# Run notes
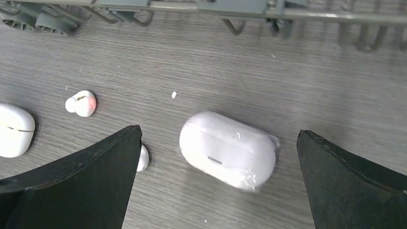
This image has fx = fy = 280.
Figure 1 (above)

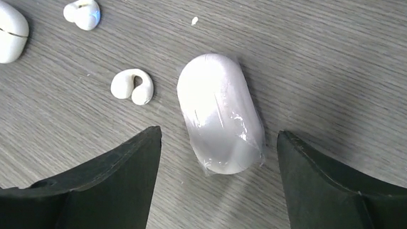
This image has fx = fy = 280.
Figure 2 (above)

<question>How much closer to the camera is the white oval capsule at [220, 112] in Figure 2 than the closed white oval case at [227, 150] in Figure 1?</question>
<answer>3.0 cm</answer>
